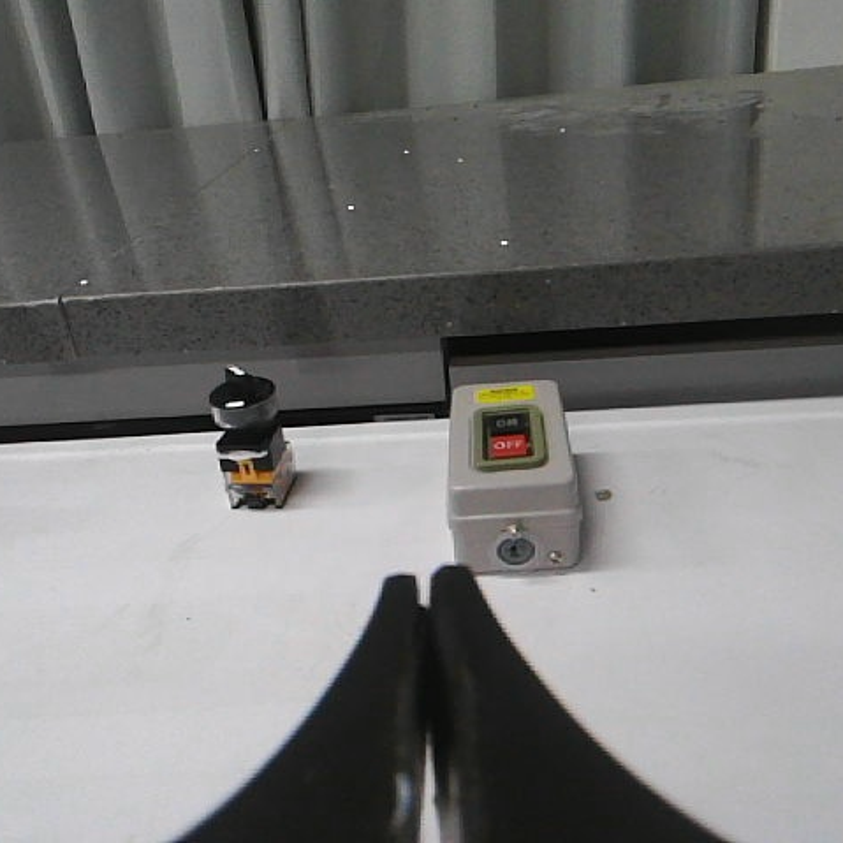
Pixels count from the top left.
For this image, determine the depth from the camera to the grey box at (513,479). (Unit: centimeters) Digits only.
37.4
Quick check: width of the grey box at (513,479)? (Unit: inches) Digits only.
2.2
